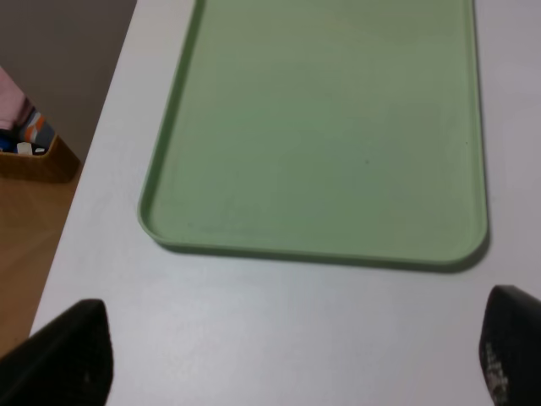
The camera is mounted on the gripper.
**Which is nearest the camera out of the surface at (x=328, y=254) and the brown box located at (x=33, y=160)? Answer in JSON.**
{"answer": "surface at (x=328, y=254)"}

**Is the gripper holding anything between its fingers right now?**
No, there is nothing between the two dark fingers.

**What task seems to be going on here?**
No task is clearly under way, though the gripper may be about to place something on the tray or pick the tray up.

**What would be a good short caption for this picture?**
Empty green tray on a white table

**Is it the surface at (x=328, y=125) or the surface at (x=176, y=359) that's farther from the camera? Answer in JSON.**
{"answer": "surface at (x=328, y=125)"}

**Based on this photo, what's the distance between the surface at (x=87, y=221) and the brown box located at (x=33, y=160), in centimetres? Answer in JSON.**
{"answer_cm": 112.1}

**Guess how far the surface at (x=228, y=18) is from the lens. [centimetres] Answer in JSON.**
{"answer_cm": 52.3}

